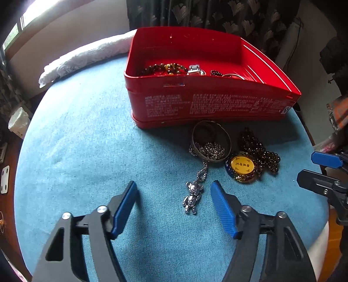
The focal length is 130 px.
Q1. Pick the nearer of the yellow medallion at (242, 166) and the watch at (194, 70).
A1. The yellow medallion.

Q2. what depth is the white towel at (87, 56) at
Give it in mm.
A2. Around 205 millimetres.

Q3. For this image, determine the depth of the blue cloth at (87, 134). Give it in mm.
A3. Around 141 millimetres.

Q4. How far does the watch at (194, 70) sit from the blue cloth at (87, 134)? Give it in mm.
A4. Around 182 millimetres.

